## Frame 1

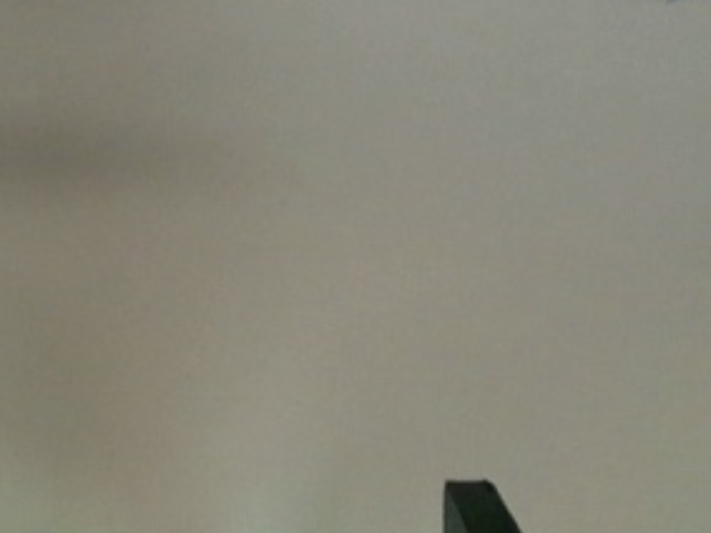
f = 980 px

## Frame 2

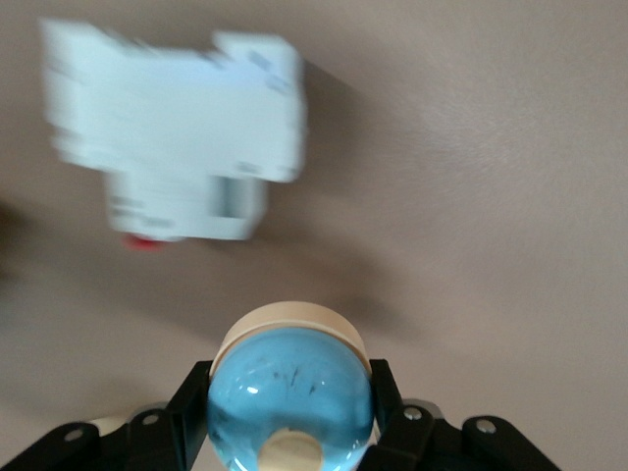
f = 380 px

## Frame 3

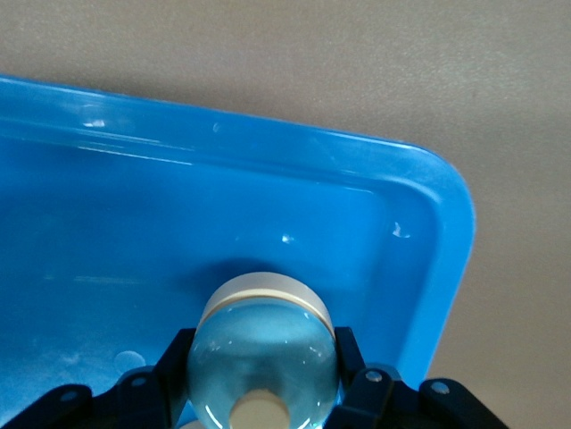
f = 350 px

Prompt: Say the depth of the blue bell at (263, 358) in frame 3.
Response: Around 12.1 centimeters.

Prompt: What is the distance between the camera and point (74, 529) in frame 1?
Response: Maybe 63.4 centimeters.

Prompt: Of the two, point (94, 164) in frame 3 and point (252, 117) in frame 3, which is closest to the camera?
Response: Point (252, 117) in frame 3 is closest.

